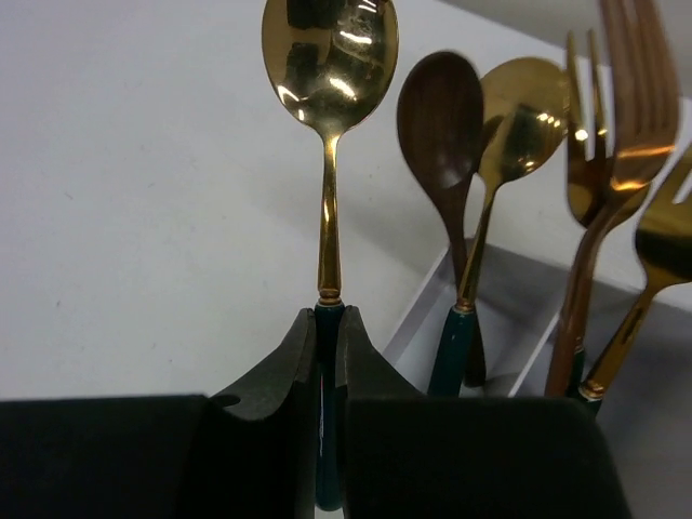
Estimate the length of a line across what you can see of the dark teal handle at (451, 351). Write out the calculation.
True size ≈ 1.3 cm
Opposite edges: (438, 348), (467, 355)
Size in pixels = sqrt((467 - 438)^2 + (355 - 348)^2) = 30 px
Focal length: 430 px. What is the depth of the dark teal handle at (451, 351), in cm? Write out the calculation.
Depth = focal length * true size / size in pixels = 430 * 1.3 / 30 = 18.6 cm
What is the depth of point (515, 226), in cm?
24.9
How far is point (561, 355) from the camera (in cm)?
15.5
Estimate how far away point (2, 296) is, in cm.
29.5
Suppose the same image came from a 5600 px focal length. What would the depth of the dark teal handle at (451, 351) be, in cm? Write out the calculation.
Depth = focal length * true size / size in pixels = 5600 * 1.3 / 30 = 242.7 cm
